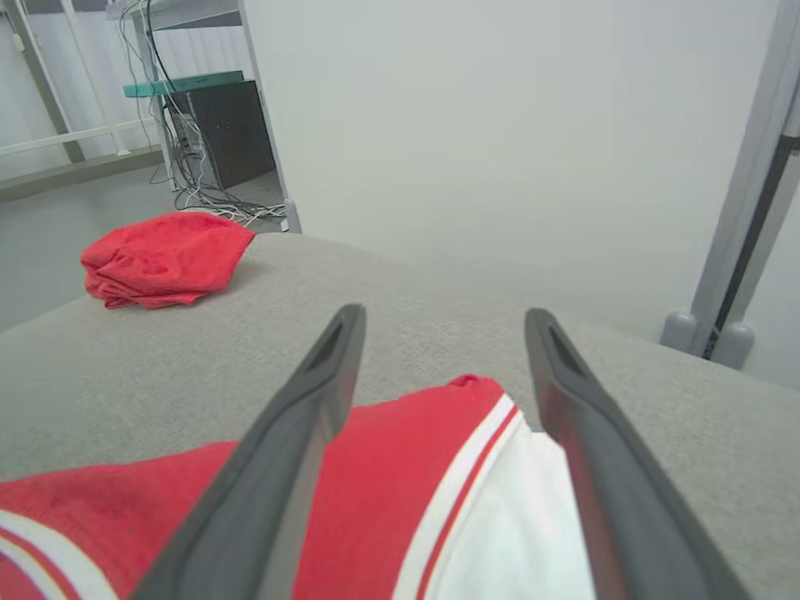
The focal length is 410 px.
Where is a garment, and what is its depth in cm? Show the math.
Position in the image: (164, 259)
Edge pixels: (86, 270), (244, 250)
Apparent size = √((244 - 86)² + (270 - 250)²) = 159 px
Real size ≈ 17.4 cm
Distance from the camera = focal length · real size / apparent size = 410 · 17.4 / 159 = 44.9 cm
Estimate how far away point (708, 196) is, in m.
0.49
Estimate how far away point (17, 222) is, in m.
1.86
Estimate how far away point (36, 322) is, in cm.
40.8
